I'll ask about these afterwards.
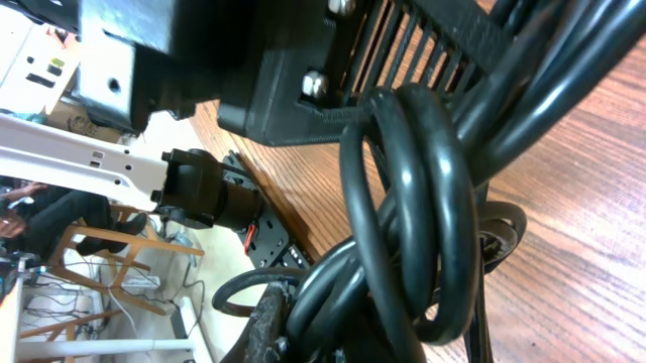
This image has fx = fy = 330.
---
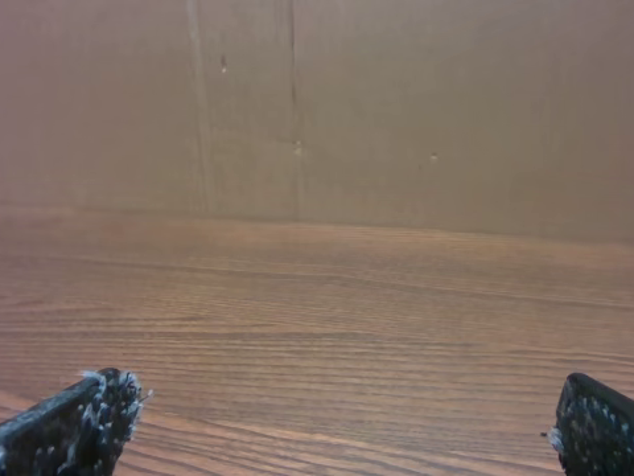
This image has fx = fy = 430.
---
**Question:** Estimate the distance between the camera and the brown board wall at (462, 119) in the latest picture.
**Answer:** 22 inches

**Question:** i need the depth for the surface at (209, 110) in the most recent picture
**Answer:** 25 inches

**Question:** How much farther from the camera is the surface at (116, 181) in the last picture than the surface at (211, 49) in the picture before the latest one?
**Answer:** 25 inches

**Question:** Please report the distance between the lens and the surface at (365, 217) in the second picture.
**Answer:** 25 inches

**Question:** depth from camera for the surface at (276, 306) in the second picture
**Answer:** 18 inches

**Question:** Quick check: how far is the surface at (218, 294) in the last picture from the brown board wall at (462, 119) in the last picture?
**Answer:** 15 inches

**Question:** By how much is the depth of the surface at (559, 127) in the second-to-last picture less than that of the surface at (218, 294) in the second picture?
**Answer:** 7 inches

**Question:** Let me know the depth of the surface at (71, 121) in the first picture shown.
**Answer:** 130 inches

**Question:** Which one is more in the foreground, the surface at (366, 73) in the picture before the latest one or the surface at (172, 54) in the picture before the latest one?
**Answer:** the surface at (172, 54) in the picture before the latest one

